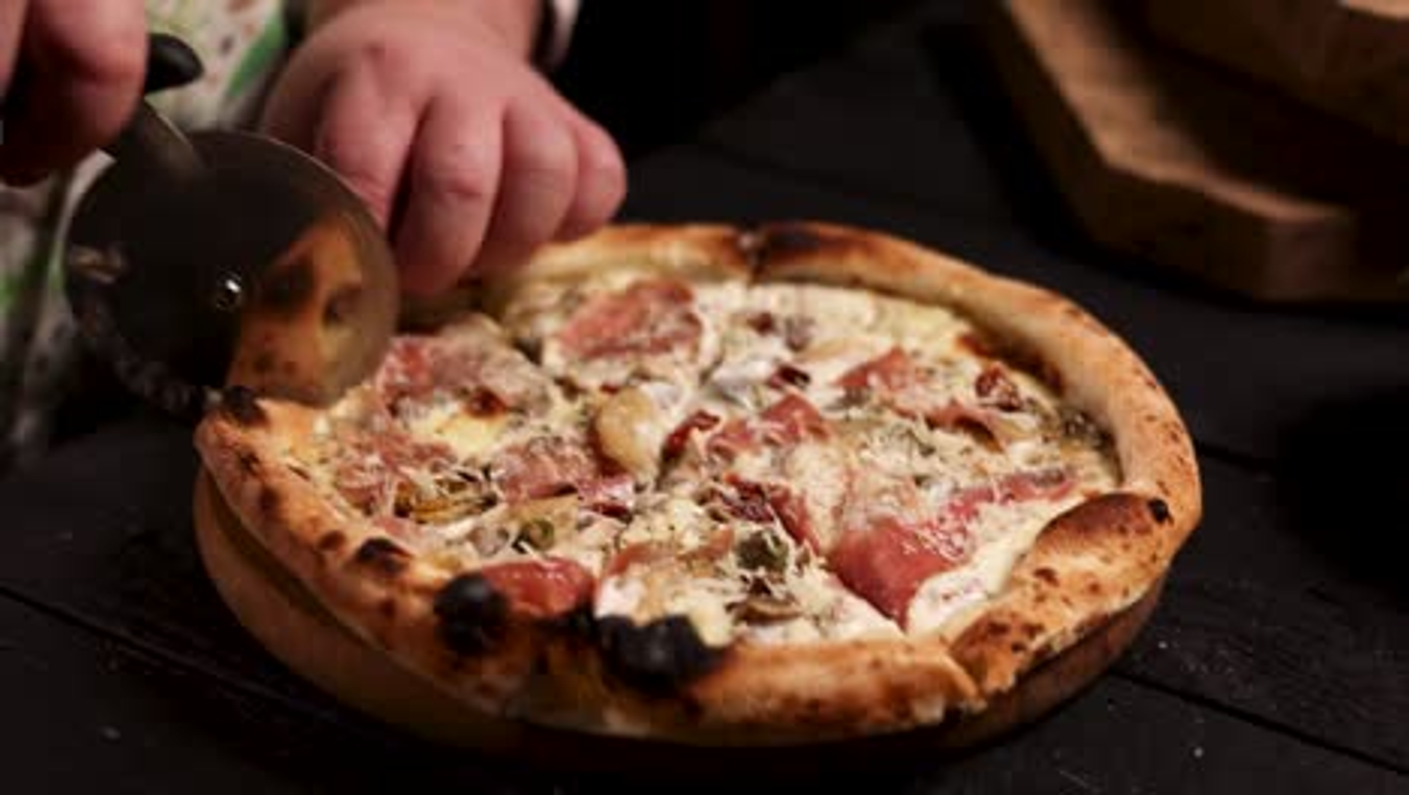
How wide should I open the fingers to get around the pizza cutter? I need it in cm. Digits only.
10.2

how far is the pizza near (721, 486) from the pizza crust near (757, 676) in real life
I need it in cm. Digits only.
10.9

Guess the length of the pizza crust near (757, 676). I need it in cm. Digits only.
25.2

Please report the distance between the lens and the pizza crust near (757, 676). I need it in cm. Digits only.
75.6

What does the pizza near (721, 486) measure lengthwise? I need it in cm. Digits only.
28.9

